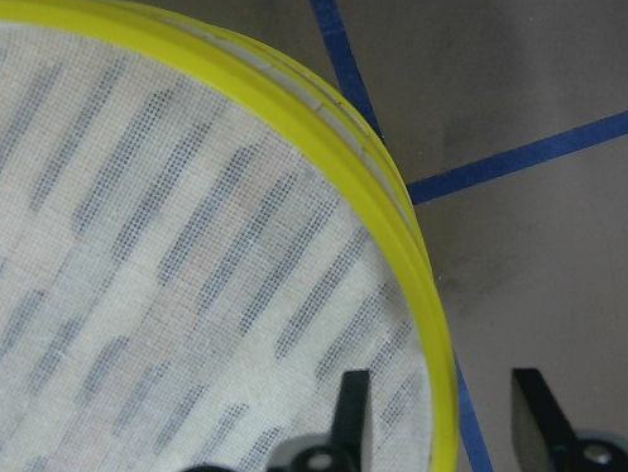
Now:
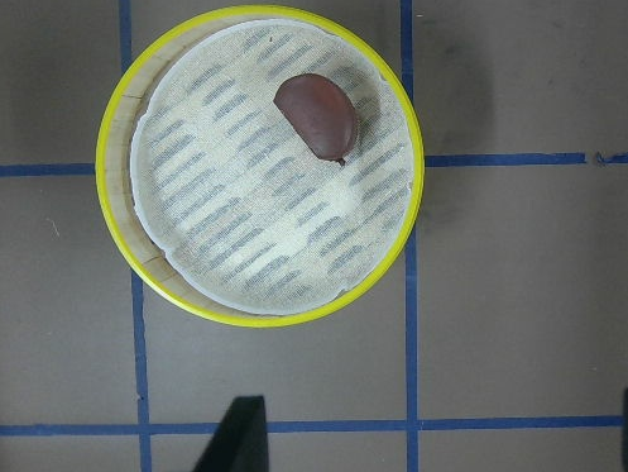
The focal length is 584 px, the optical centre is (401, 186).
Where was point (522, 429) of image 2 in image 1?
out of view
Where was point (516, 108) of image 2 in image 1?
[568, 34]
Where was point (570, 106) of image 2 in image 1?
out of view
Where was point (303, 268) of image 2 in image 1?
out of view
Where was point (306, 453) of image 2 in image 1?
out of view
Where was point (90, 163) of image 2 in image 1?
out of view
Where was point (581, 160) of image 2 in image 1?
out of view
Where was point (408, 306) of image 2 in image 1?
[469, 445]
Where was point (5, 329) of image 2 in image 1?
out of view
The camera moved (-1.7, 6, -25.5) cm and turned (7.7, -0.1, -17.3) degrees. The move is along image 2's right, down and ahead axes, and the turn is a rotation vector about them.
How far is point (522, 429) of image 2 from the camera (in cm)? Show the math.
Same point in image 1: out of view, so can't triangulate
Estimated depth ≈ 53.2 cm
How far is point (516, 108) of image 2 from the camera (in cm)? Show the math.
Same point in image 1: (568, 34)
Lens distortion: small
With the camera's turn undone = (568, 34) rotated by (-7.7, 0.1, 17.3) degrees = (591, 169)
Shift in x = 591 − 516 = 75 px
Pixels from centre = 591 − 401 = 190 px
Depth = (focal length × move right − pixels from centre × move ahead) ÷ shift = (584 × (-1.7) − 190 × (-25.5)) ÷ 75 = (-992.8 − (-4845)) ÷ 75 = 3852.2 ÷ 75 = 51.4 cm
